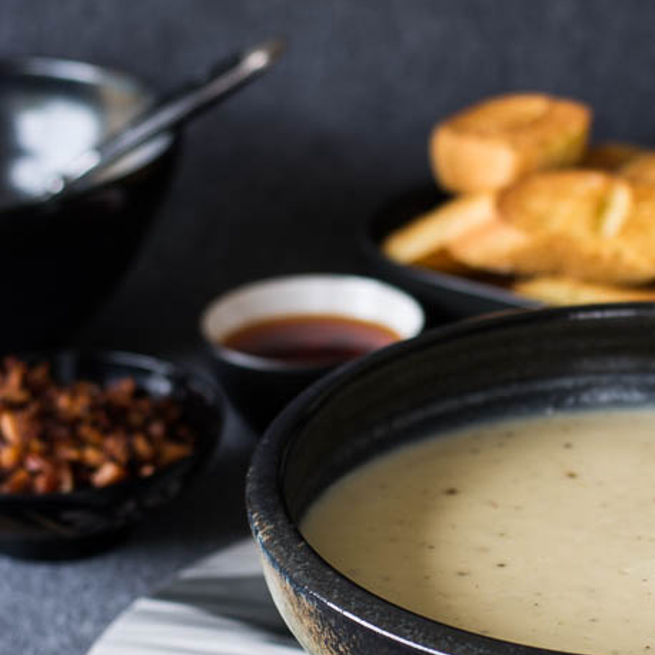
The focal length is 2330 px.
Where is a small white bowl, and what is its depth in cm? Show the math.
Location: (285, 302)
Opposite edges: (213, 365), (399, 291)
Apparent size = sqrt((399 - 213)^2 + (365 - 291)^2) = 200 px
Actual size ≈ 7.2 cm
Depth = focal length * actual size / apparent size = 2330 * 7.2 / 200 = 83.9 cm
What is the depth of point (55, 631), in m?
0.72
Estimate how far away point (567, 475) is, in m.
0.67
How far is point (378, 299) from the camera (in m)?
0.84
